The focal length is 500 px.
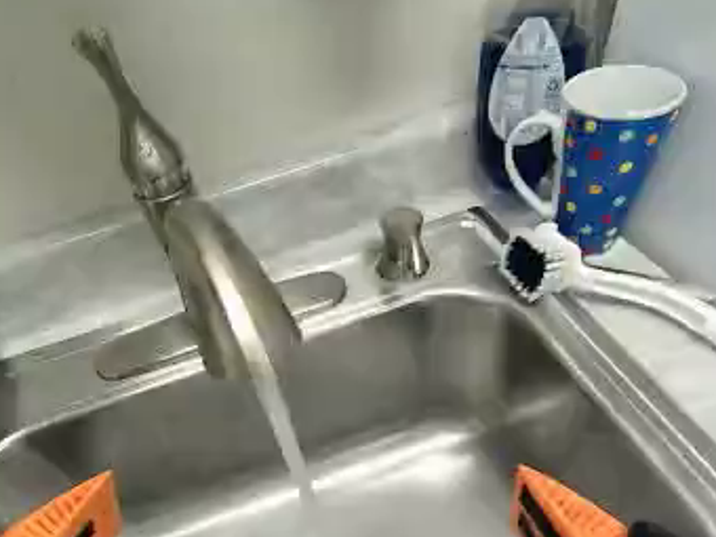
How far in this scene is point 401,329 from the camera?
0.51m

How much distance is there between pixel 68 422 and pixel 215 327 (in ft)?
0.98

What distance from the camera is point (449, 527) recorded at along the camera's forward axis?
511 mm

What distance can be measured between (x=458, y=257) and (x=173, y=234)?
0.34m

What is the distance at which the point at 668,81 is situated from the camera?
17.82 inches

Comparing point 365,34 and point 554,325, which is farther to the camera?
point 365,34

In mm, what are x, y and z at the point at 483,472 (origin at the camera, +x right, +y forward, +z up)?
(142, 546, -229)

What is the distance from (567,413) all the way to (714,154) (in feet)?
0.75

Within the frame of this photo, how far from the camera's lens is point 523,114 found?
0.51 meters

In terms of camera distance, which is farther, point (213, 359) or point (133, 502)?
point (133, 502)

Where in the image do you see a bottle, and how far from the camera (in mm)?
[529,70], 486 mm

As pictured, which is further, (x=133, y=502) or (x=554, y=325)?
(x=133, y=502)

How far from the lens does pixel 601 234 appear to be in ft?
1.63

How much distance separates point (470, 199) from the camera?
600mm

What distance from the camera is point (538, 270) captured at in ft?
1.50

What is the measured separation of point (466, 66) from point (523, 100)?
8.2 centimetres

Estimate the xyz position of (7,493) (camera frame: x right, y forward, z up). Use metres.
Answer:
(-0.310, 0.389, -0.196)

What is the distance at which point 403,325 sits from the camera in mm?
508

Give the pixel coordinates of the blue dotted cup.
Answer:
(613, 165)

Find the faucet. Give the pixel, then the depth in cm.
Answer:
(226,291), 23.9 cm
